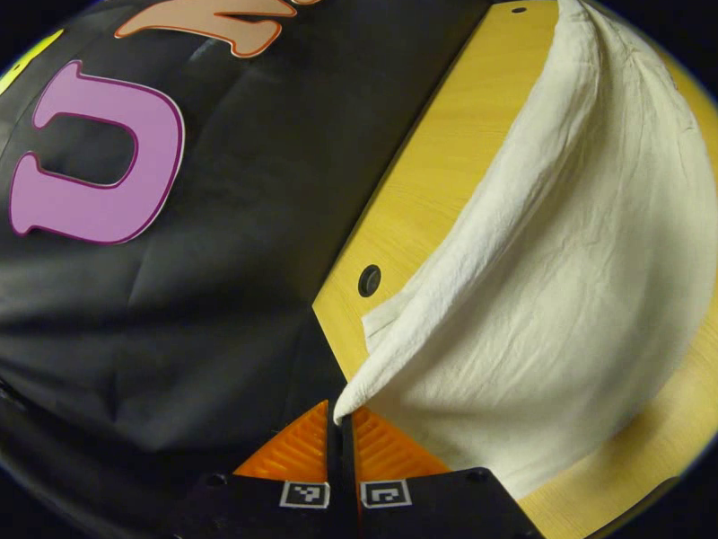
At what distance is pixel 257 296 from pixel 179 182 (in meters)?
0.252

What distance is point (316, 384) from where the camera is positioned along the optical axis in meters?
0.575

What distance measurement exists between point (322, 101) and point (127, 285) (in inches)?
17.39

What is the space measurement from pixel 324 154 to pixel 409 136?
0.585 feet

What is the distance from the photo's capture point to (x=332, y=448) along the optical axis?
3.48 inches

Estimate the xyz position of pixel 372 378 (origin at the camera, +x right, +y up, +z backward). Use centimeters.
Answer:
(0.6, -5.4, -11.7)

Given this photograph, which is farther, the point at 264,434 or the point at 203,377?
the point at 264,434

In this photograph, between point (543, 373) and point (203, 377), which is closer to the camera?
point (543, 373)

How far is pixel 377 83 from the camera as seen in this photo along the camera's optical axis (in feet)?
1.294

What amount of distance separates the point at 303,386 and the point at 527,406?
504 mm

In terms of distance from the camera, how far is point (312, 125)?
38.8cm

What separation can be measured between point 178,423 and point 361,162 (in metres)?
0.652

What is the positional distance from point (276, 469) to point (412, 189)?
1.443ft

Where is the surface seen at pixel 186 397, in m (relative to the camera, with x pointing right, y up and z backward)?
(-0.319, -0.268, -0.414)

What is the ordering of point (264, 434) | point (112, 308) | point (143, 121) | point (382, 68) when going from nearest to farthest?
point (143, 121)
point (112, 308)
point (382, 68)
point (264, 434)

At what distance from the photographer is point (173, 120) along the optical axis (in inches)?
11.17

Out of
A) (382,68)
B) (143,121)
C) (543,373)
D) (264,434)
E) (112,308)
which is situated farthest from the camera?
(264,434)

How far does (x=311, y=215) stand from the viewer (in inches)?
18.13

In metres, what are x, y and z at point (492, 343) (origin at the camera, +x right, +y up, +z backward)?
(0.085, -0.052, -0.162)

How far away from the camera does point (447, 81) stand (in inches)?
17.17

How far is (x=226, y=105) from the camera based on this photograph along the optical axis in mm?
313

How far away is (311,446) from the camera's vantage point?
0.089 meters

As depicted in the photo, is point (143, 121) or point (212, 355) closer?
point (143, 121)
